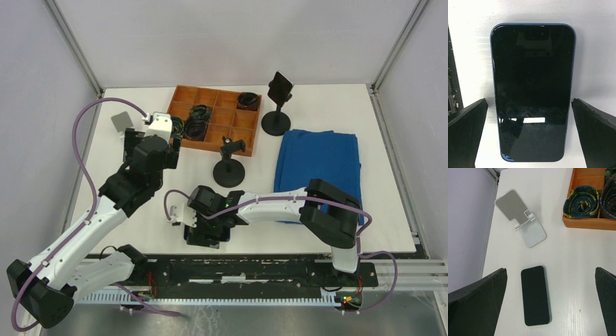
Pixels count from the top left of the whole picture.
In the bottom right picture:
Horizontally, the white phone stand at (520, 217) is offset from the gripper to the left.
In this image, the depth of the white phone stand at (520, 217) is roughly forty-two centimetres.
